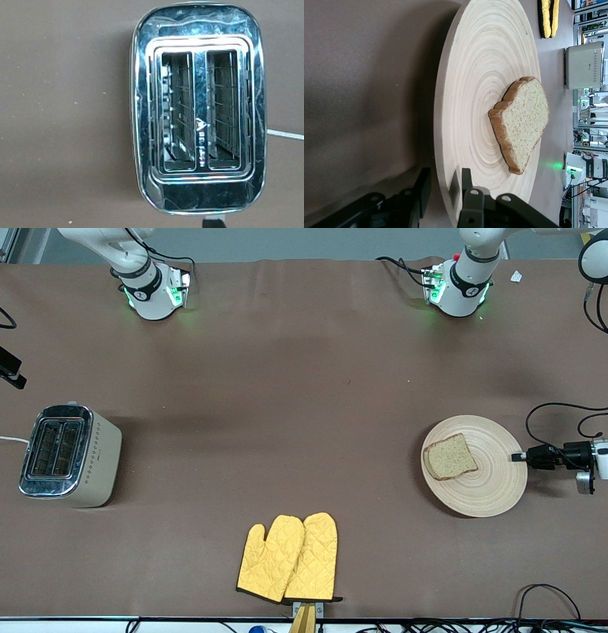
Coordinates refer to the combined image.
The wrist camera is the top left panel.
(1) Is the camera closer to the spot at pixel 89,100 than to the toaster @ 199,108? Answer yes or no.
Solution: no
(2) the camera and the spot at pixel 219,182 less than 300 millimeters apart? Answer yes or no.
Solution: no
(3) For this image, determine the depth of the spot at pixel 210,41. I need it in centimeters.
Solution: approx. 45.6 centimeters
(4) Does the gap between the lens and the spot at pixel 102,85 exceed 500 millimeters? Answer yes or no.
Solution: yes
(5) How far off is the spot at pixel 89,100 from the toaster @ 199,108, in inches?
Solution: approx. 9.0 inches
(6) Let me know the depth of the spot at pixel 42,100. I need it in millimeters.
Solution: approx. 622 millimeters
